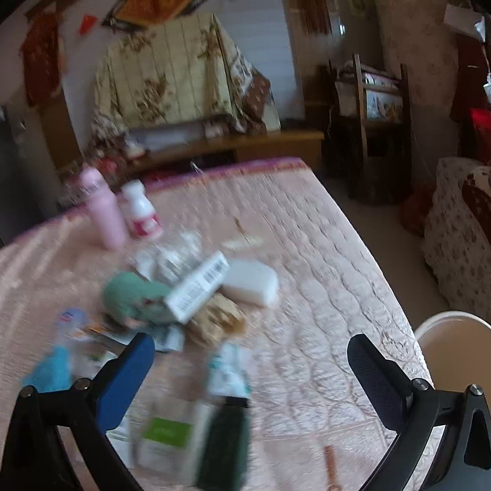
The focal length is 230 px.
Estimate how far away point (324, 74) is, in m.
1.15
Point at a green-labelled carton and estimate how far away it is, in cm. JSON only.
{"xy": [166, 434], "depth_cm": 14.6}
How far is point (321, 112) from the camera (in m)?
1.34
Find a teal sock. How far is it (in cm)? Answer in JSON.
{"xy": [132, 298], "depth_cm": 19.8}
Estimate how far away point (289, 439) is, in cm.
15.1
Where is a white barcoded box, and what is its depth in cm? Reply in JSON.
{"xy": [200, 283], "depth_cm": 23.9}
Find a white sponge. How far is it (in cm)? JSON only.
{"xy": [251, 281], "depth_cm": 25.5}
